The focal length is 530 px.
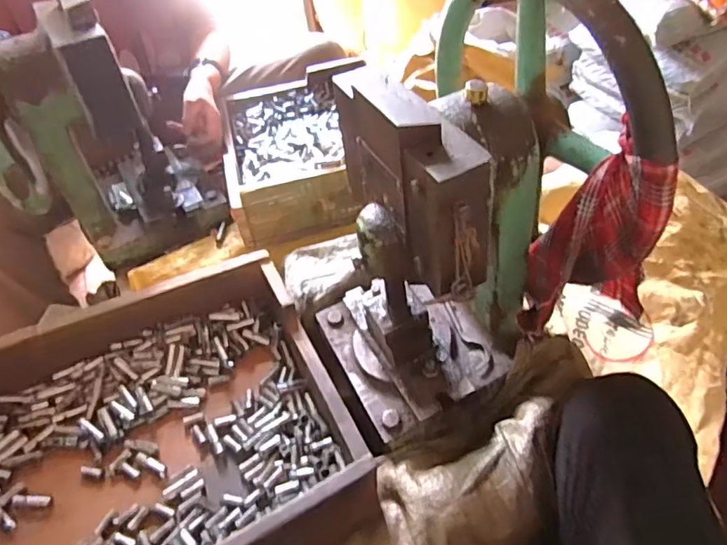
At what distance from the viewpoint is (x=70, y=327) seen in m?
0.737

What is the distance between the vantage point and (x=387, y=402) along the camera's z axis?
661 mm

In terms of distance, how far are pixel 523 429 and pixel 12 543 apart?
54.5 centimetres

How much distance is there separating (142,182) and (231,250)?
0.712 feet

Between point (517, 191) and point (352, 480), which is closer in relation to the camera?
point (517, 191)

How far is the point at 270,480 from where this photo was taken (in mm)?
640

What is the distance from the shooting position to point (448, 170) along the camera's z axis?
40.9cm

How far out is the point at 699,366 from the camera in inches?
29.60

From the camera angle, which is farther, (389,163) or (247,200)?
(247,200)

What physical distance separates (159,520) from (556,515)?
1.381 ft

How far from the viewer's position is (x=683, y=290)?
31.64 inches

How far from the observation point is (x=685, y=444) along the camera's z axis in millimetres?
533

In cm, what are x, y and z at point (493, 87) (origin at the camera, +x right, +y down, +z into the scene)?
(13.2, -18.8, 51.1)

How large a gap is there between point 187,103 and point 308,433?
2.206 feet

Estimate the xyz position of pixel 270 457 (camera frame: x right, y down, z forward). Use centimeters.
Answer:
(-10.2, 20.6, 66.1)

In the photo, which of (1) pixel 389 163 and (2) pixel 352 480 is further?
(2) pixel 352 480

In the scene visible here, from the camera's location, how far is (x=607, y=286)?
27.33 inches

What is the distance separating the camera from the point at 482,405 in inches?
26.86

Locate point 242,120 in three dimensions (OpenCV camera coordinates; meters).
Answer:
(-0.268, -0.345, 1.188)

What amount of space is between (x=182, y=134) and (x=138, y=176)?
116 mm

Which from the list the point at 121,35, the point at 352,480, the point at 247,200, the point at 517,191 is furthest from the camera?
the point at 121,35

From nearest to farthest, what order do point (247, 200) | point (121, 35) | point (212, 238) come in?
point (247, 200) < point (212, 238) < point (121, 35)

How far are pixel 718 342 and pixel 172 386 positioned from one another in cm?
77.1
